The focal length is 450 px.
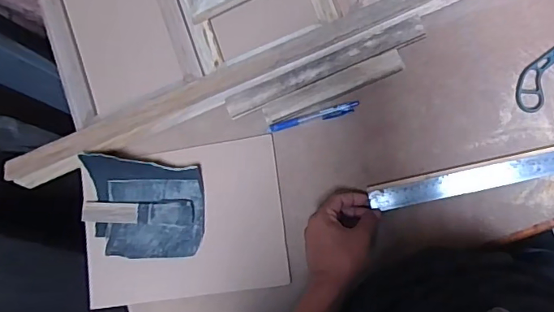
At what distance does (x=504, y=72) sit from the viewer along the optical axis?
1.864 ft

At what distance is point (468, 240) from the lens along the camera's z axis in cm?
57.4

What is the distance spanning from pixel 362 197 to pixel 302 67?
0.656ft

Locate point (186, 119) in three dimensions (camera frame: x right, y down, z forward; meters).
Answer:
(-0.126, -0.054, 0.693)

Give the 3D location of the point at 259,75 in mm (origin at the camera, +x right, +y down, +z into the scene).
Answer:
(-21, -114, 649)

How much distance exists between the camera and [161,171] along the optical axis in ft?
2.26

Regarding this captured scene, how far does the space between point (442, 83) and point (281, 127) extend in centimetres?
23.5

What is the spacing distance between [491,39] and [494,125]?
0.12 meters

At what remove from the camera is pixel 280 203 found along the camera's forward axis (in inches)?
25.80

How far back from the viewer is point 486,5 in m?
0.57

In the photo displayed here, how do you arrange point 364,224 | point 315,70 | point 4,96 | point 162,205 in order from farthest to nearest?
point 4,96, point 162,205, point 315,70, point 364,224

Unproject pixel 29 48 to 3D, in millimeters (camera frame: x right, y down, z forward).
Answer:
(-447, -203, 936)

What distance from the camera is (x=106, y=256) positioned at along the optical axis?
2.336ft

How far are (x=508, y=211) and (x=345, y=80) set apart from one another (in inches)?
10.97

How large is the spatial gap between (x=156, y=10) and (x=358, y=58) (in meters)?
0.31

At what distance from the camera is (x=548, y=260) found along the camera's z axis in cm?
64.3

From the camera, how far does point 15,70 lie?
0.92 m

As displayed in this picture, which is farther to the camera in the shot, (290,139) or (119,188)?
(119,188)

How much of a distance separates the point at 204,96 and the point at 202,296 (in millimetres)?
287

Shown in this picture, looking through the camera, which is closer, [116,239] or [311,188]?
[311,188]

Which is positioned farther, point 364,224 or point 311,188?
point 311,188

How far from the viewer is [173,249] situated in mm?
684

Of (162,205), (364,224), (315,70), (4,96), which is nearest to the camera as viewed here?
(364,224)
